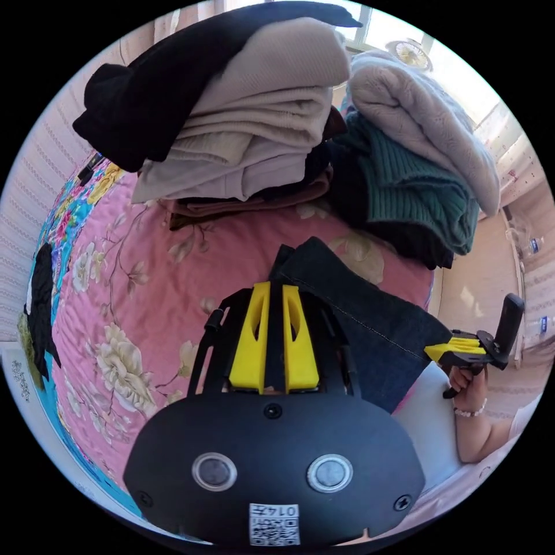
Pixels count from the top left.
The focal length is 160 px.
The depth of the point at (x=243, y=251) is 10.7 in.
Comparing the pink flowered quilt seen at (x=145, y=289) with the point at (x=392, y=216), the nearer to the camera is the point at (x=392, y=216).
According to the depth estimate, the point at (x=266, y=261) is 10.6 in from the camera.
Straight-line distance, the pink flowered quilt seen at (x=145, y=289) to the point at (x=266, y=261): 9.7 in.
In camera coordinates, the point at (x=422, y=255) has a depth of 9.4 in.
